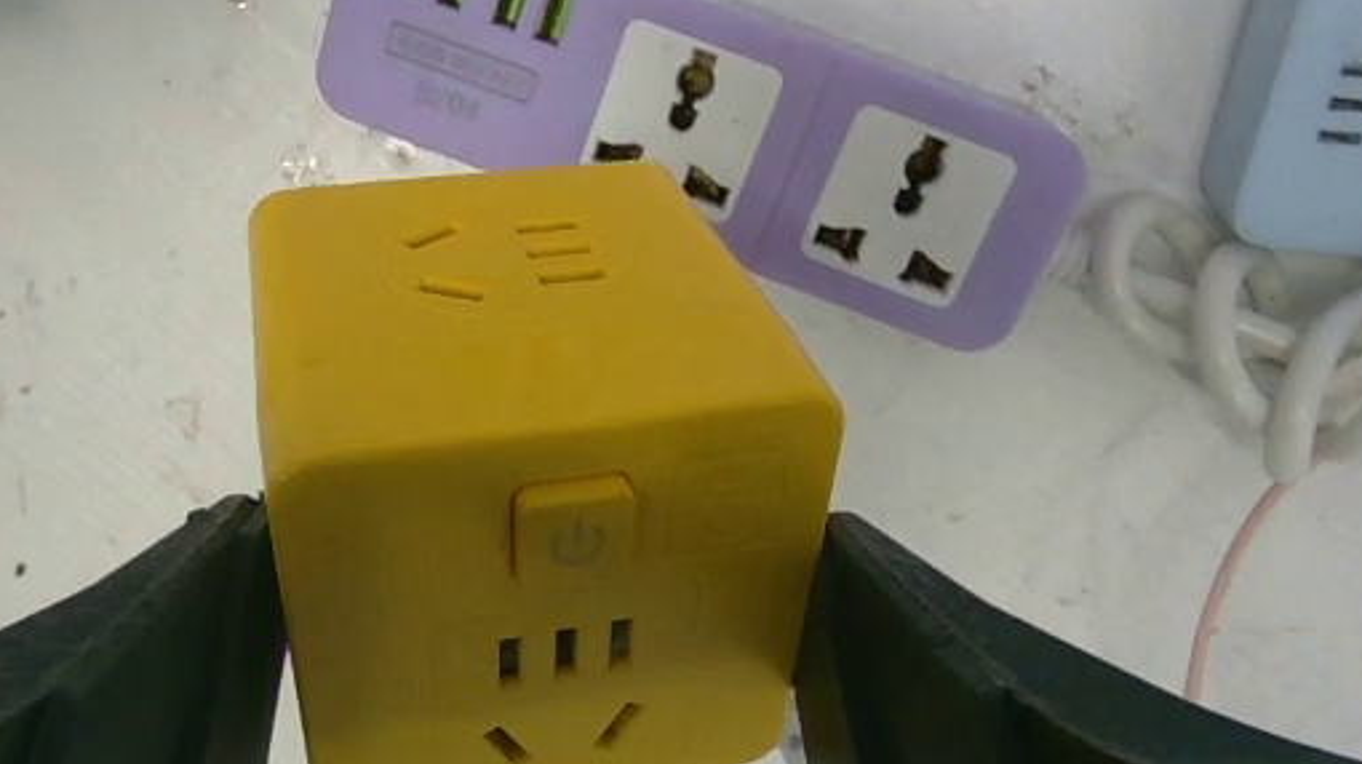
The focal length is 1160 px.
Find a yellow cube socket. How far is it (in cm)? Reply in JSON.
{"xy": [556, 418], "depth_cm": 11.2}
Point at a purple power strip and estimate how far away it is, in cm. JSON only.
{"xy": [447, 78], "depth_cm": 24.6}
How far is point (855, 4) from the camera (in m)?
0.26
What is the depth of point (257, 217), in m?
0.15
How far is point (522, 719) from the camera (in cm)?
12.9
